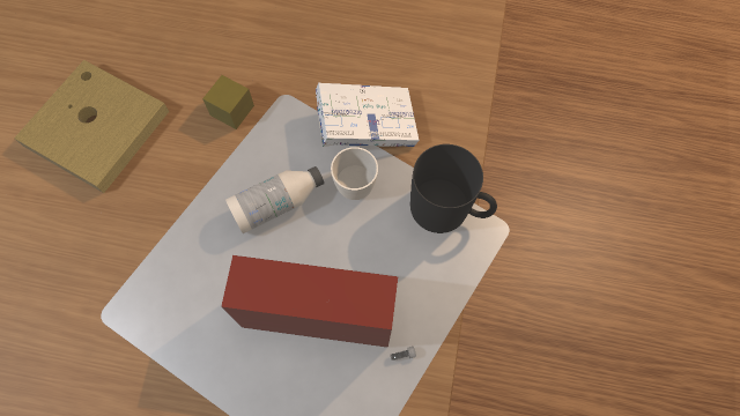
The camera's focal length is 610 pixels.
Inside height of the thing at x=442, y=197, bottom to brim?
Approx. 110 mm.
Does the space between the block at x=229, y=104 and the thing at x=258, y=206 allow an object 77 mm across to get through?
Yes.
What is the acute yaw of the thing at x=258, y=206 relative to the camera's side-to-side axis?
Approx. 29 deg.
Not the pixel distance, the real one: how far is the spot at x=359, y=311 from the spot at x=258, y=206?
Approx. 239 mm.
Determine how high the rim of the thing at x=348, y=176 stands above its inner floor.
Approx. 47 mm.
